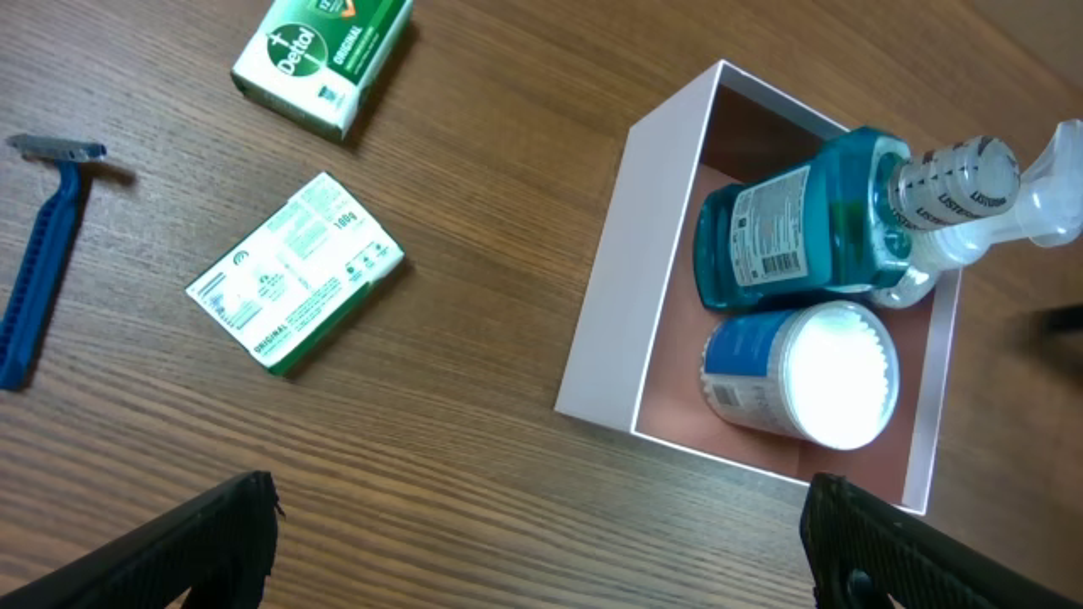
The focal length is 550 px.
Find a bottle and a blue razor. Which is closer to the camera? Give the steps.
Bottle: at (806, 230), depth: about 27.0 cm
Blue razor: at (70, 153), depth: about 23.5 cm
Depths: 23.5 < 27.0
Answer: blue razor
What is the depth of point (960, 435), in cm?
44.0
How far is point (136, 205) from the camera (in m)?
0.260
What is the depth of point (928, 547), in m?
0.066
